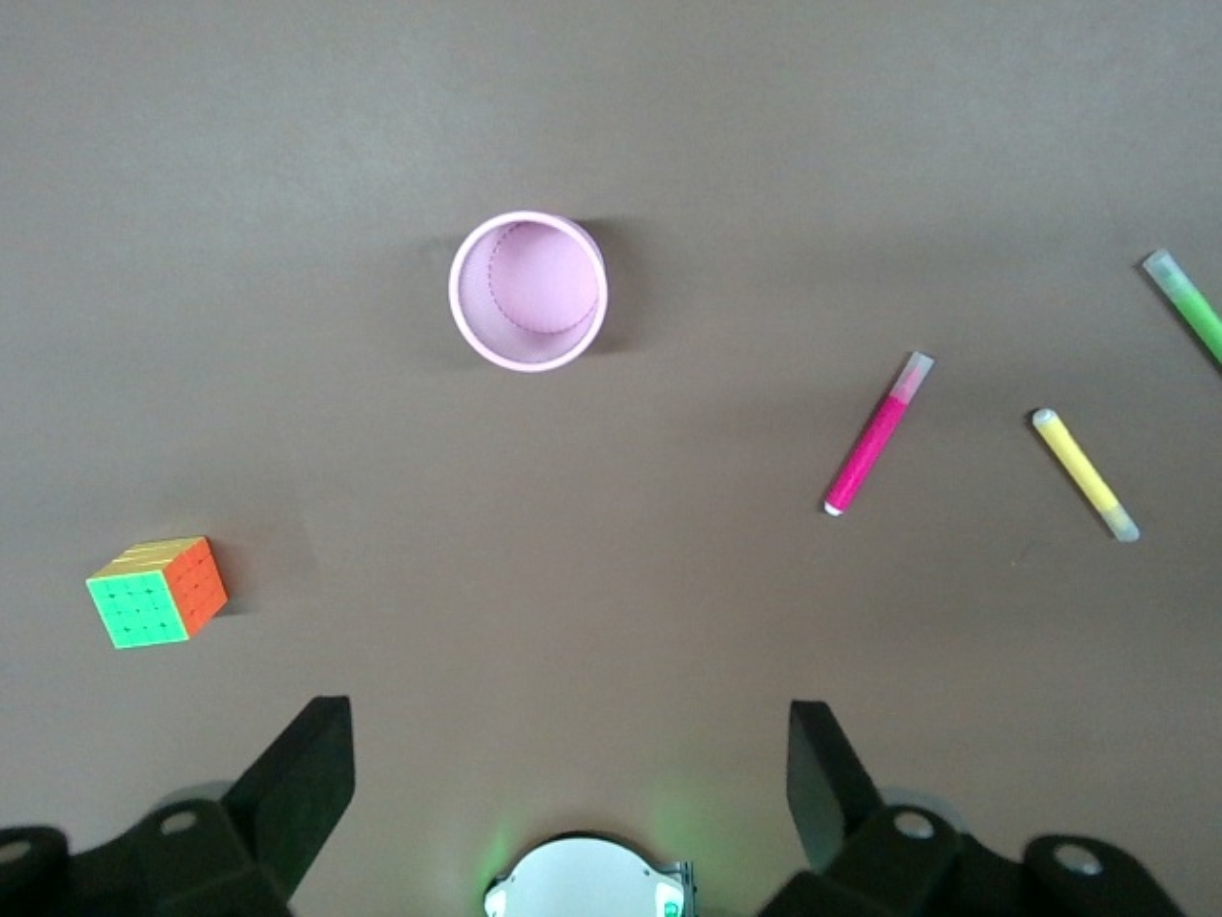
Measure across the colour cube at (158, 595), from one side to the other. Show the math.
Actual size ≈ 8.3 cm
Edge pixels: (142, 545), (175, 643)
Size in the image = √((175 - 142)² + (643 - 545)²) = 103 px
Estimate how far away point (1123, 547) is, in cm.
57.3
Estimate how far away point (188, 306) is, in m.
0.524
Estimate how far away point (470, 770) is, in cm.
66.0
